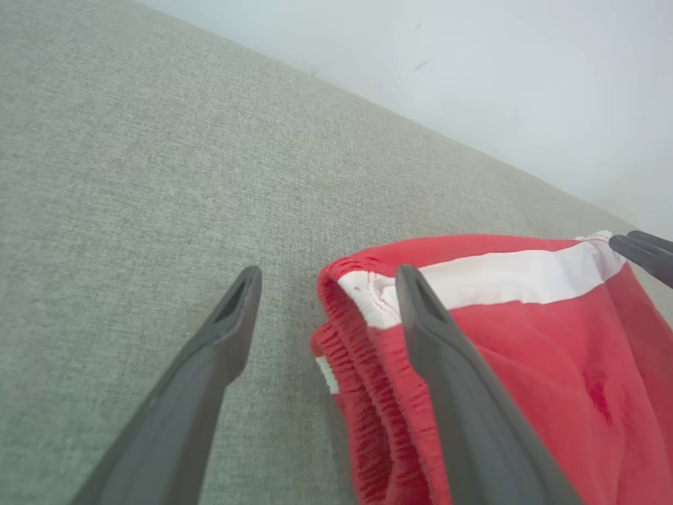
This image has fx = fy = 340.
How far is point (188, 81) from me, looking through this camera?
That's 7.9 inches.

Checking: how far is point (43, 200) from my camera right now?
Roughly 4.9 inches.

I'd like the distance from the camera to point (230, 325).
3.1 inches, roughly.

